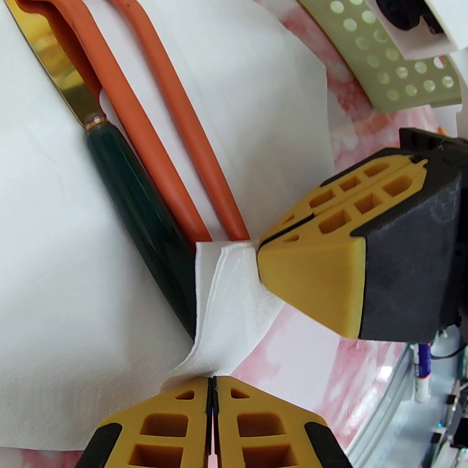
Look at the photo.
**sideways + vertical offset from gripper axis to the dark green handle
In centimetres, please. A rough figure will do.**
1 to the left; 4 up

**sideways + vertical offset from gripper axis to the white paper napkin located at [51, 329]
In centimetres, please. A rough figure will do.**
4 to the left; 3 up

**From this vantage point, how far off is the dark green handle in centimetres? A rough figure will do. Just the number.**
8

